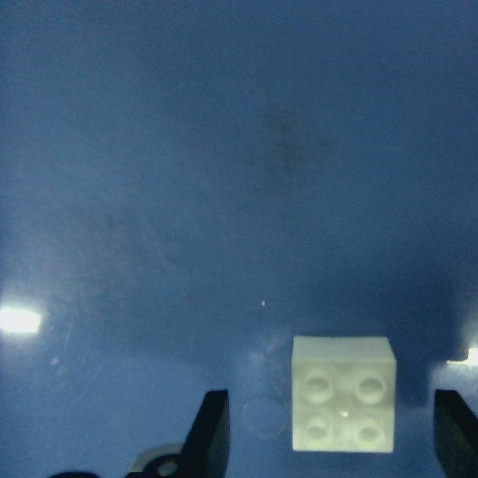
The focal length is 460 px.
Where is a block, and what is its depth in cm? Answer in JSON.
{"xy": [344, 375], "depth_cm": 14.7}
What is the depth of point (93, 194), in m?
0.16
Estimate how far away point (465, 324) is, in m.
0.16
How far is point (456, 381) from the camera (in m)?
0.17
